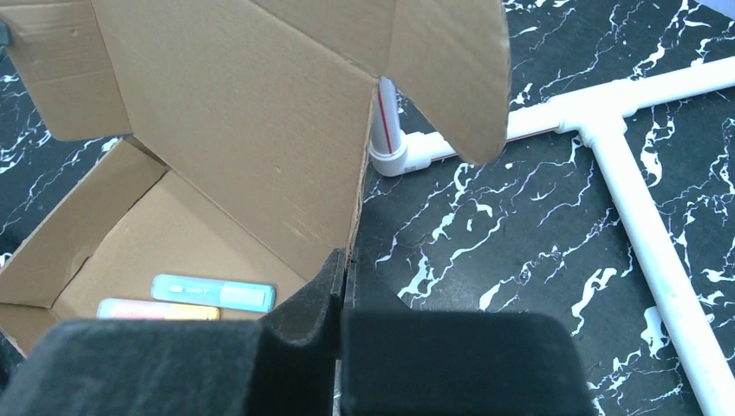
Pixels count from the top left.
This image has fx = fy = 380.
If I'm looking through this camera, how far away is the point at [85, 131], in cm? 28.9 cm
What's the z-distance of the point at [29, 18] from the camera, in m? 0.235 m
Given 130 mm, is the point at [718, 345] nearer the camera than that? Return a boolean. false
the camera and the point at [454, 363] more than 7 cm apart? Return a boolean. false
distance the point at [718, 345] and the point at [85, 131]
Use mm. 495 mm
